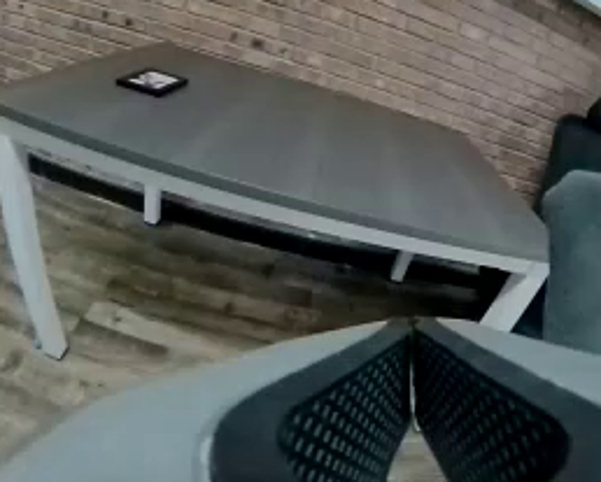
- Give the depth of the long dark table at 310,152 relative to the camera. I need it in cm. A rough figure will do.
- It's about 77 cm away.
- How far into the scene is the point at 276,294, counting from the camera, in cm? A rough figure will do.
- 153 cm.
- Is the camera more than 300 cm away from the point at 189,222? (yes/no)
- no
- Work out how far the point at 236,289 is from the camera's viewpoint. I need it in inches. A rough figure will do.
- Around 59 in.
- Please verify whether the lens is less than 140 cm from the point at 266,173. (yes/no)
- yes
